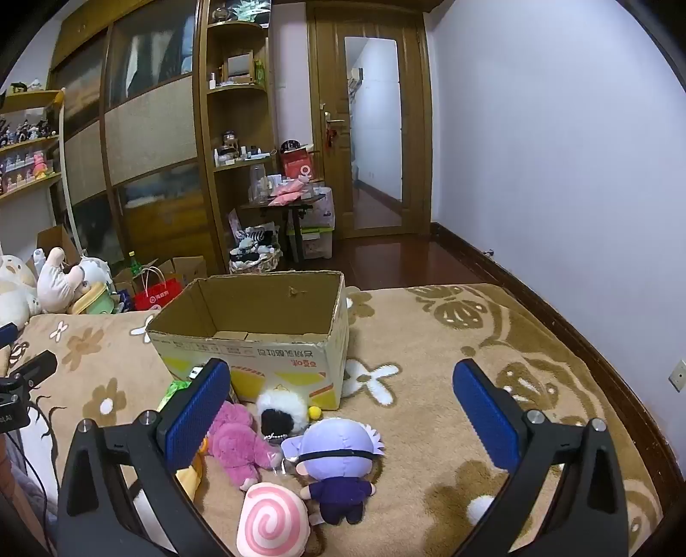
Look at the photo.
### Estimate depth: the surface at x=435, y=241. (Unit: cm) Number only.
204.5

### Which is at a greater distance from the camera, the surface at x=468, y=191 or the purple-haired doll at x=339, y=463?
surface at x=468, y=191

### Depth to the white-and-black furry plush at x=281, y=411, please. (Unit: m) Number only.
0.256

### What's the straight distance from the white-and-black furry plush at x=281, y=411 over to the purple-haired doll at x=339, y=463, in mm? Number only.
93

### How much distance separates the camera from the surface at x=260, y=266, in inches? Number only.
51.6

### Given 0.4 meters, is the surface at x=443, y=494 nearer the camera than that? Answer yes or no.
Yes.

